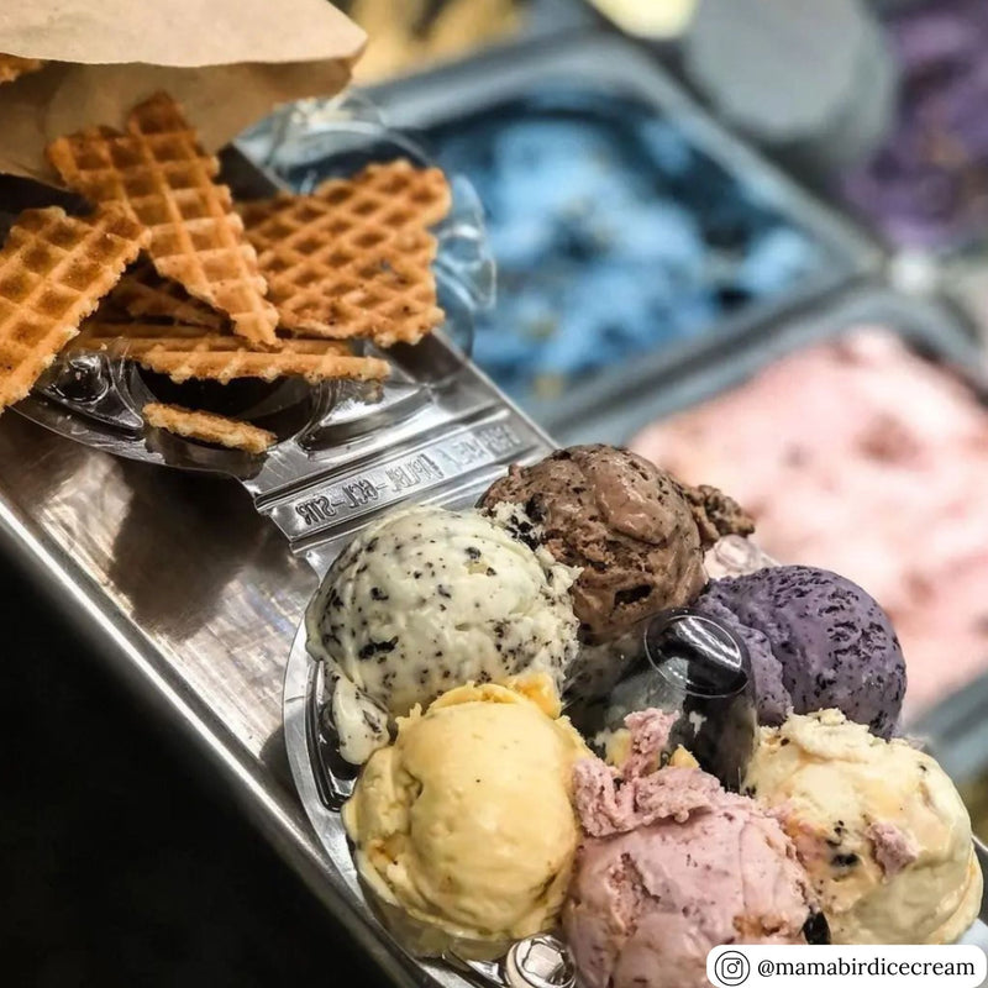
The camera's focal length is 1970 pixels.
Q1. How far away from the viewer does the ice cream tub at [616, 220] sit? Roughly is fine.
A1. about 81cm

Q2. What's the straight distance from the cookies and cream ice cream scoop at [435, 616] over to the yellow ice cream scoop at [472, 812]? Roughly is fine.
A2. about 4cm

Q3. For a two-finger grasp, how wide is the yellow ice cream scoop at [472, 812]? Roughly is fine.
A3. about 5cm

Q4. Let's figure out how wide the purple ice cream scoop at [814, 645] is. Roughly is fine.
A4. about 5cm

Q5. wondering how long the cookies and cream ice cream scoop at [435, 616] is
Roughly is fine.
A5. about 6cm

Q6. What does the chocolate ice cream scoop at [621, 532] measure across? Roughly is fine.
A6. about 5cm

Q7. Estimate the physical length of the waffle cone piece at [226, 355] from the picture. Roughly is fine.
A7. about 8cm

